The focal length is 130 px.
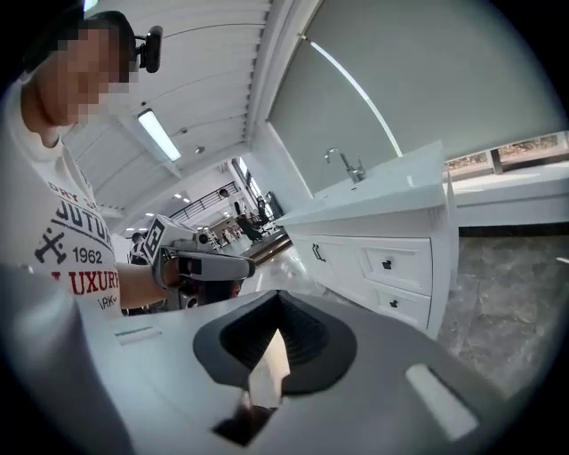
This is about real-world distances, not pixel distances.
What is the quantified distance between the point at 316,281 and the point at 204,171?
3.636 meters

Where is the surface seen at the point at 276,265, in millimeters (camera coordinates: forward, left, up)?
(2400, 122, -736)

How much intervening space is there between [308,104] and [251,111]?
4.351 feet

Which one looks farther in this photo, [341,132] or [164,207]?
[164,207]

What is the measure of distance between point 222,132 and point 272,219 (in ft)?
9.477

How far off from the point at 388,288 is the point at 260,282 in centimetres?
193.3

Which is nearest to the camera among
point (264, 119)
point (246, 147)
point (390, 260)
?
point (390, 260)

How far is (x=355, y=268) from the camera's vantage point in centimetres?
58.0

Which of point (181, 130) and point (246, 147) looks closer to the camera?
point (181, 130)

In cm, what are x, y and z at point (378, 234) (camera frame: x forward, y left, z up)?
(38.5, -31.2, -2.9)

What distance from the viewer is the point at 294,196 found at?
3.020 meters

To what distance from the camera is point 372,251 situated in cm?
44.0

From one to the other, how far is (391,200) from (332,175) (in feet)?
6.284

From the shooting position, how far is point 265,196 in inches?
167.10

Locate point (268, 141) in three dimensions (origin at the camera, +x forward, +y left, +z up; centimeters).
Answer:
(266.6, 32.1, 183.4)

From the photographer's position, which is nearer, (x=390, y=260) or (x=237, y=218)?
(x=390, y=260)

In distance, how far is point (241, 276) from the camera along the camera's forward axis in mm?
152

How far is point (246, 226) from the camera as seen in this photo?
3.493 meters

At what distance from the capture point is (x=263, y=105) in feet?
6.715

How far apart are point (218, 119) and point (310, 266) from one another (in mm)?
2988

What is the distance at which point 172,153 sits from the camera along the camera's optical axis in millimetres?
1739

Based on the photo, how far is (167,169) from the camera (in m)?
2.395

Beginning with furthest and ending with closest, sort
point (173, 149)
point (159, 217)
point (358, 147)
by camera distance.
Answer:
point (173, 149), point (358, 147), point (159, 217)
